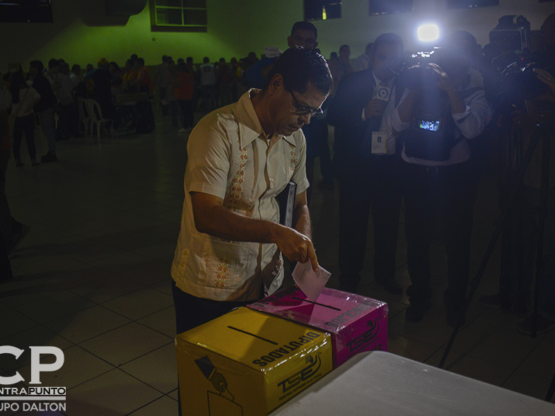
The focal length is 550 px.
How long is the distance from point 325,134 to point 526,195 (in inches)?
141

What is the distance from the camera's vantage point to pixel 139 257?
4342 millimetres

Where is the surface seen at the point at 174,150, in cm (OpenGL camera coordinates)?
(-183, 102, -973)

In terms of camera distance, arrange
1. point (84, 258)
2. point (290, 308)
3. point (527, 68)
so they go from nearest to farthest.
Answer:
point (290, 308)
point (527, 68)
point (84, 258)

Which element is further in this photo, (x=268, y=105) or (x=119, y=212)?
(x=119, y=212)

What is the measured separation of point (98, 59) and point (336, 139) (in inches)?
623

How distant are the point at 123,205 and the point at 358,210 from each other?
3.34 meters

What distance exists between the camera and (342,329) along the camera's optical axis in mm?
1221

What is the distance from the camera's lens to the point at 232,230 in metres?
1.42

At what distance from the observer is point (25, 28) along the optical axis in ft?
52.2

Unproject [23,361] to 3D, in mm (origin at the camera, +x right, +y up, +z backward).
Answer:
(-1303, -788, -2814)

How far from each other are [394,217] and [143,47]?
17115mm

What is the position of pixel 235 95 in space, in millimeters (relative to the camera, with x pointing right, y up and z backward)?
(-1297, 3495, -17069)

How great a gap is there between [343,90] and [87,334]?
2.10 meters

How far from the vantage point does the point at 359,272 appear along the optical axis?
389cm

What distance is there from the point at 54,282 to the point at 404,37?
15477 millimetres

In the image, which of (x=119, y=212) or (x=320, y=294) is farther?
(x=119, y=212)

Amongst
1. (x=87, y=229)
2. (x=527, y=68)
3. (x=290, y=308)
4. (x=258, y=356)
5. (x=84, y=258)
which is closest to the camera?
(x=258, y=356)

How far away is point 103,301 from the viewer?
139 inches

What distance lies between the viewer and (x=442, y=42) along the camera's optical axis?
3.29 m

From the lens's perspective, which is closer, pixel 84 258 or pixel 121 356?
pixel 121 356

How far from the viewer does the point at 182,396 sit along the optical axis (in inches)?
48.1

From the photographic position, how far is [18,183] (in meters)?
7.17
